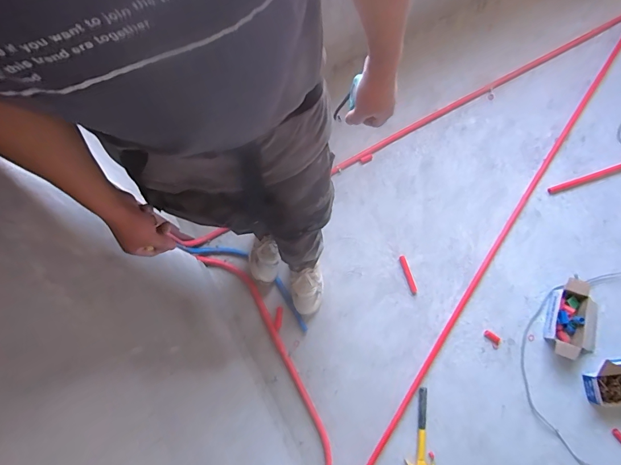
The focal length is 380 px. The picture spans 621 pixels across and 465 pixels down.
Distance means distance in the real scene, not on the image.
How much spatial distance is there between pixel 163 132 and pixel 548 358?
1.469 meters

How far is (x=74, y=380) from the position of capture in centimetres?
42.1

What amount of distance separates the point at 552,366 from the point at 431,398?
1.456 feet

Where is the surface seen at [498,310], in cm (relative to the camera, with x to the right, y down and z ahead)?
(70.2, 28.9, 138.3)

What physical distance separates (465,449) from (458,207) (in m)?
0.858

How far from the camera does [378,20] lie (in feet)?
1.626

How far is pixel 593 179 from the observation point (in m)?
1.480

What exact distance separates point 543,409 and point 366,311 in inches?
27.37

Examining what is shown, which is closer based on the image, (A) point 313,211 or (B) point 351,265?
(A) point 313,211

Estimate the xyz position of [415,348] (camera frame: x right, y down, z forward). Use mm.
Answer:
(379, 415, 1344)

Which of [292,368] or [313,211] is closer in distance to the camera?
[313,211]

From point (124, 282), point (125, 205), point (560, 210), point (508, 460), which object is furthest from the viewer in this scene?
point (560, 210)

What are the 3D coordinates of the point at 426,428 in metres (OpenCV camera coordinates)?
(0.406, 0.682, 1.304)

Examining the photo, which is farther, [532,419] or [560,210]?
[560,210]

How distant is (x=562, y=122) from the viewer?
154.8 cm

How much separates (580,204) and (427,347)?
84.4 centimetres

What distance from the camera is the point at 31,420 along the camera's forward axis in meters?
0.341

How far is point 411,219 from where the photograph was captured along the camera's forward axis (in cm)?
146.0

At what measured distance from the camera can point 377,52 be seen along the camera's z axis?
1.769ft

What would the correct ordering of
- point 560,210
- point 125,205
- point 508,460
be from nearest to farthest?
point 125,205
point 508,460
point 560,210

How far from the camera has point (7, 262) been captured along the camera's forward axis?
16.26 inches

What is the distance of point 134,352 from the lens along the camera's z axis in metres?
0.578

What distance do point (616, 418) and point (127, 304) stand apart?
1.597 meters
